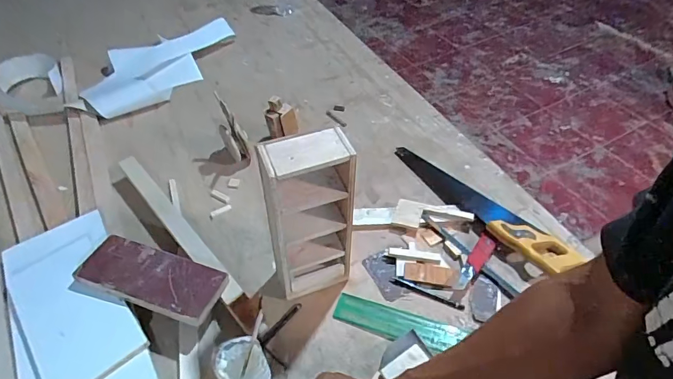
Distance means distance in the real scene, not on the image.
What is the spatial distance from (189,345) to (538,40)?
2.410m

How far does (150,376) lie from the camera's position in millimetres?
585

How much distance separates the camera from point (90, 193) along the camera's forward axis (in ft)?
2.905

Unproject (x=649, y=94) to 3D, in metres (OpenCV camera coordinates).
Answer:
(1.425, -0.431, 1.928)

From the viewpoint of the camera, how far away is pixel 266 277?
729mm

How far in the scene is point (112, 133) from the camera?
3.195ft

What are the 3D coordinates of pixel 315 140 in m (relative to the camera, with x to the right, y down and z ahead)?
(-0.026, -0.062, 0.532)

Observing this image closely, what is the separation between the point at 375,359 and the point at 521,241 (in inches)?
12.77

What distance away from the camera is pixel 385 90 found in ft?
3.638

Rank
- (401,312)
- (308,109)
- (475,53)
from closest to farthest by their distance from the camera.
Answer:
(401,312) → (308,109) → (475,53)

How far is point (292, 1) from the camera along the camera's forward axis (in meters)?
1.505

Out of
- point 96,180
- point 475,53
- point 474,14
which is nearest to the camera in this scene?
point 96,180

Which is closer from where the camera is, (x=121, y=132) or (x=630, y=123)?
(x=121, y=132)

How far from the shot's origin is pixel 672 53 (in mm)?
2063

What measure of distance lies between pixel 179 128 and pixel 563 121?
162.9 centimetres

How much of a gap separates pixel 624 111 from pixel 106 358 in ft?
6.969

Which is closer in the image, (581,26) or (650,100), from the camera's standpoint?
(650,100)

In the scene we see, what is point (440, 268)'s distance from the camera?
28.53 inches

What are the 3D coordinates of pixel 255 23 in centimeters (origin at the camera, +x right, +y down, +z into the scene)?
(-26.0, -53.0, 135.7)

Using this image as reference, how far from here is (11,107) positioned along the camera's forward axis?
3.517ft

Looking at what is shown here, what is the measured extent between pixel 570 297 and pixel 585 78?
2.067 metres

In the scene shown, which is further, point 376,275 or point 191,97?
point 191,97

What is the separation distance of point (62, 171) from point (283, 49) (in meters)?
0.673
